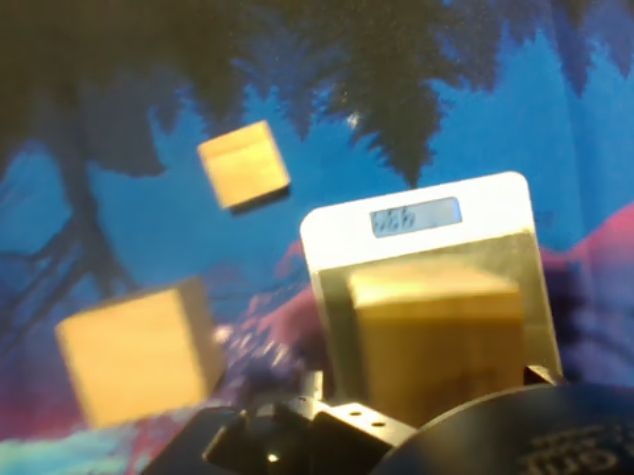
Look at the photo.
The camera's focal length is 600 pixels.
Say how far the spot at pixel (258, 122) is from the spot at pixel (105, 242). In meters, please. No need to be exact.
The estimated distance from the spot at pixel (105, 242) to the spot at pixel (258, 122) is 0.09m.
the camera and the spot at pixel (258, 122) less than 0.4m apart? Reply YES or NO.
YES.
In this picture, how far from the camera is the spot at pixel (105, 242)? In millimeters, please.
Looking through the camera, the spot at pixel (105, 242) is about 289mm away.
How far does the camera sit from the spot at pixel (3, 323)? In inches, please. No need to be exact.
The camera is separated from the spot at pixel (3, 323) by 12in.
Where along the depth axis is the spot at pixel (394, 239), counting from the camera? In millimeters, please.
The distance between the lens and the spot at pixel (394, 239) is 278mm.
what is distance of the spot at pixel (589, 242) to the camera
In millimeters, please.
Looking through the camera, the spot at pixel (589, 242) is about 288mm away.
